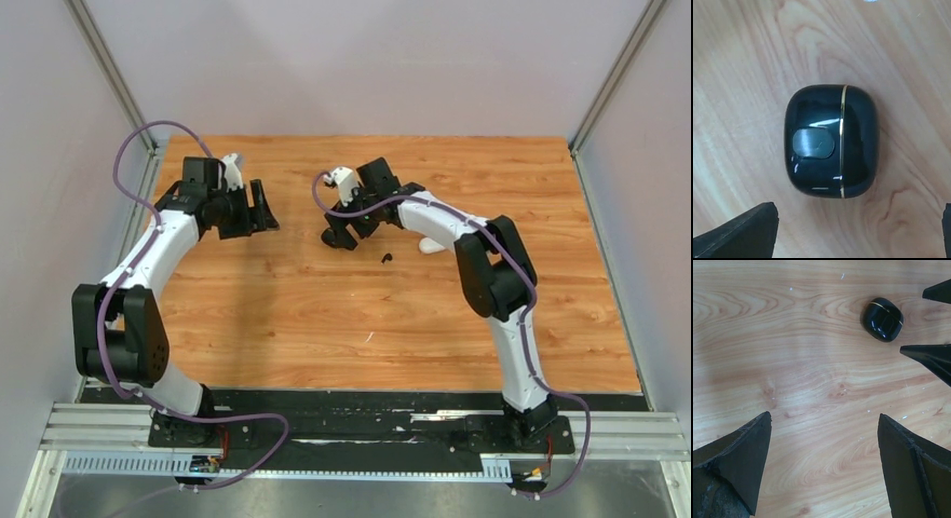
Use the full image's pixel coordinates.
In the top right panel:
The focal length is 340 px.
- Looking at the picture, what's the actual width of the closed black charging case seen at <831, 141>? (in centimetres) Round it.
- 4cm
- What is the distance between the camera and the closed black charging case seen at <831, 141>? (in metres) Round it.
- 0.15m
